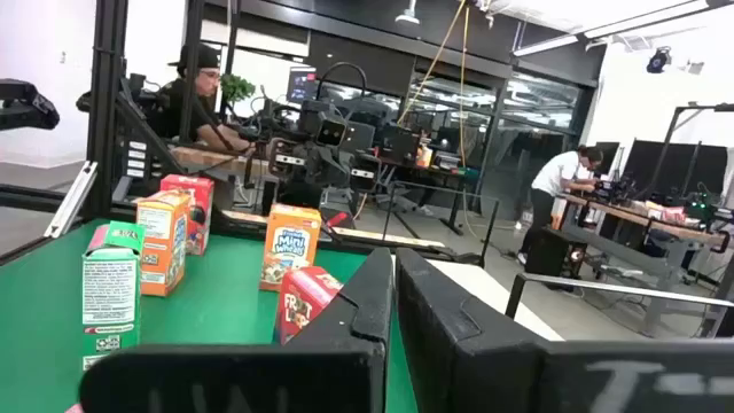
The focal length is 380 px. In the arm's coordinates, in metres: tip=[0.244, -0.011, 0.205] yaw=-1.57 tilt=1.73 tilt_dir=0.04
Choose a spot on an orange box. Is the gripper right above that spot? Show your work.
Orange box: at (162, 208)
Where the gripper would land: below the image
Gap right in the image ≈ -0.235 m
Gap up in the image ≈ 0.327 m
Image right, in the arm's axes = (cos(yaw), sin(yaw)) = (cos(-1.57), sin(-1.57)) = (0.001, -1.000)
Image up, in the arm's axes = (-sin(yaw), cos(yaw)) = (1.000, 0.001)
Move = gap right × image right + gap up × image up = -0.235 × (0.001, -1.000) + 0.327 × (1.000, 0.001) = (0.327, 0.235) m
New position = tip + move = (0.244, -0.011) + (0.327, 0.235) = (0.571, 0.224) m
Length of the move = √(0.327² + 0.235²) = 0.403 m
Lined up (within 0.02 m)? 0.403 ≥ 0.02, so no
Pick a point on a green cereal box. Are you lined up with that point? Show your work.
Green cereal box: at (110, 269)
Where the gripper would land: below the image
Gap right in the image ≈ -0.192 m
Gap up in the image ≈ 0.173 m
Image right, in the arm's axes = (cos(yaw), sin(yaw)) = (cos(-1.57), sin(-1.57)) = (0.001, -1.000)
Image up, in the arm's axes = (-sin(yaw), cos(yaw)) = (1.000, 0.001)
Move = gap right × image right + gap up × image up = -0.192 × (0.001, -1.000) + 0.173 × (1.000, 0.001) = (0.173, 0.192) m
New position = tip + move = (0.244, -0.011) + (0.173, 0.192) = (0.417, 0.181) m
Length of the move = √(0.173² + 0.192²) = 0.258 m
Lined up (within 0.02 m)? 0.258 ≥ 0.02, so no
